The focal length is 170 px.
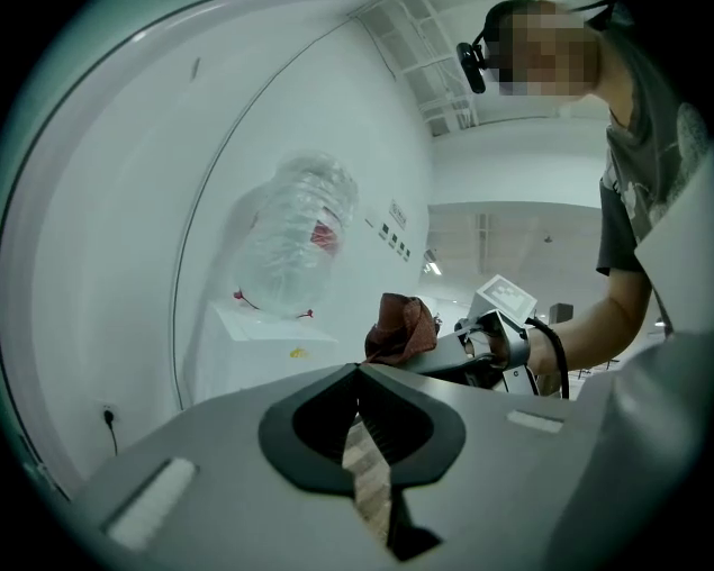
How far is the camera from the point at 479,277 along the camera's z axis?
5285 millimetres

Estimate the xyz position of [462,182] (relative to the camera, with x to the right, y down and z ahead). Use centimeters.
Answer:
(108.6, -105.5, 141.8)

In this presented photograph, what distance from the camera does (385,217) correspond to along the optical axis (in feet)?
3.38

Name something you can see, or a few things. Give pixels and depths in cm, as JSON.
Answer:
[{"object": "dispenser", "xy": [260, 347], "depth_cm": 27.1}]

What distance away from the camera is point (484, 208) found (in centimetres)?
132.9

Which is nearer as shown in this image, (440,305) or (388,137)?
(388,137)

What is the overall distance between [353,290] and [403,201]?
813 mm

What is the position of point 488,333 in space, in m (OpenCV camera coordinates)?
(0.140, 0.052, 0.152)

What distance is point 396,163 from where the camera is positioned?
106.3 centimetres

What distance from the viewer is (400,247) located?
1.24 metres

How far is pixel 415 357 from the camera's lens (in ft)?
0.47

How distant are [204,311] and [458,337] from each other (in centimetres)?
60.8

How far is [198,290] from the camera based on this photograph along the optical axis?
1.257 ft

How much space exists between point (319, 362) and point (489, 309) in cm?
38.2

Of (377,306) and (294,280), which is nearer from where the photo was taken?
(294,280)

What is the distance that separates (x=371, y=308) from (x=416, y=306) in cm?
90.3

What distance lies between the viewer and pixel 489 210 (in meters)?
1.32

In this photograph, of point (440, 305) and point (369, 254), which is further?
point (440, 305)
